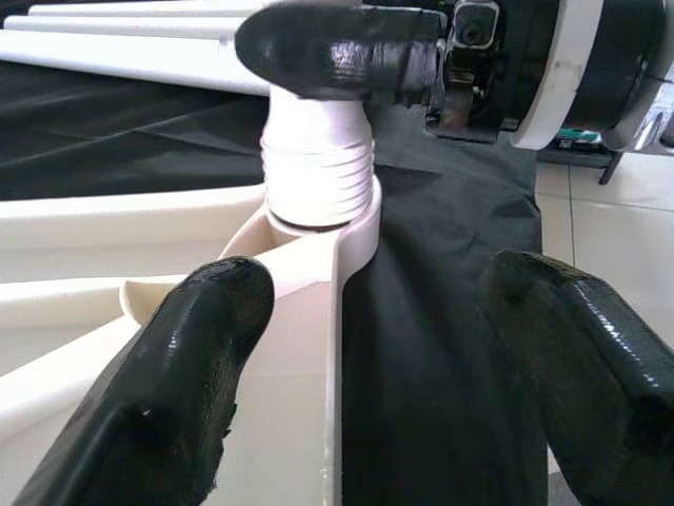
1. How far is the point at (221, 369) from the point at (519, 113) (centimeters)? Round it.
around 11 cm
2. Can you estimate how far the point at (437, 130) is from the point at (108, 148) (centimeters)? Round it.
around 35 cm
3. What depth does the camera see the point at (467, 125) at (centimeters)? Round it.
around 14 cm
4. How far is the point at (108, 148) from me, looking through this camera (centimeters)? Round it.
around 39 cm
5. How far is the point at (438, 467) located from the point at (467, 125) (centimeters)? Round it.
around 14 cm
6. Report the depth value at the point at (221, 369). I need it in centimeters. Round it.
around 7 cm
